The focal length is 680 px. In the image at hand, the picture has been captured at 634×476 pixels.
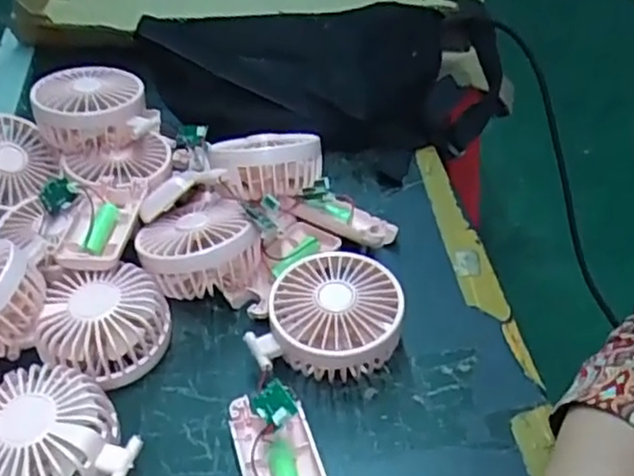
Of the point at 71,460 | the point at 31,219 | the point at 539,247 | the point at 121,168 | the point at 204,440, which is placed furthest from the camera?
the point at 539,247

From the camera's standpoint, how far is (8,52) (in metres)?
0.77

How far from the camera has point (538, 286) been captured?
1409 millimetres

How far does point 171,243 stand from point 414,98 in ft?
0.86

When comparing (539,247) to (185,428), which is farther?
(539,247)

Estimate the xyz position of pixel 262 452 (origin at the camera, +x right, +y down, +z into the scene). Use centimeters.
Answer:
(-3.2, 12.6, 40.1)

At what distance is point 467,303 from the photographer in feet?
1.64

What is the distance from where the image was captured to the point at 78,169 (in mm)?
544

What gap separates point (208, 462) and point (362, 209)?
0.24 m

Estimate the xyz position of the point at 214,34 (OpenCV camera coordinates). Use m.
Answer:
(-0.095, -0.189, 0.632)

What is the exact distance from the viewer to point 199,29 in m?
0.63

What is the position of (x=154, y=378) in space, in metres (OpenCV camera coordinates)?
(-0.110, 0.095, 0.461)

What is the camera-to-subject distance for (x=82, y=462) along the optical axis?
0.38 metres

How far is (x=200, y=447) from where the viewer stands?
1.381 ft

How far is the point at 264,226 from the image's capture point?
18.90 inches

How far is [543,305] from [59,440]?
115.8 cm

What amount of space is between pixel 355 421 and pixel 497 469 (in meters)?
0.09

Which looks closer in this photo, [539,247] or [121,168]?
[121,168]

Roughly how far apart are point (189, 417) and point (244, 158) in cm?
18.8

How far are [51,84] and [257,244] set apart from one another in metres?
0.22

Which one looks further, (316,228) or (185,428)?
(316,228)

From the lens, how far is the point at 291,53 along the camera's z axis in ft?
2.09

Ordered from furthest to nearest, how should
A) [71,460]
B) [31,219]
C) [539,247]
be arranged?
1. [539,247]
2. [31,219]
3. [71,460]
